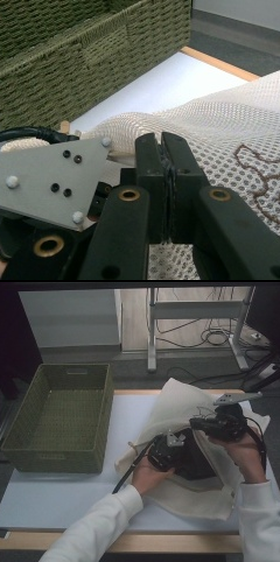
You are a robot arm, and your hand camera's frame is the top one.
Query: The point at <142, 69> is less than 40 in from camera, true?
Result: Yes.
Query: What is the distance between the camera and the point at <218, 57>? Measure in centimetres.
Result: 150.8 cm.
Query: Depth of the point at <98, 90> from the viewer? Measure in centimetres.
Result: 40.0 cm.
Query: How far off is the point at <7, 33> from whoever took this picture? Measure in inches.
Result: 19.4 in.
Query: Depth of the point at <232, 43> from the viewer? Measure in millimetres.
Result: 1584 mm.
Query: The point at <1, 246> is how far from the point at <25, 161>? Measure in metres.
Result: 0.066 m.
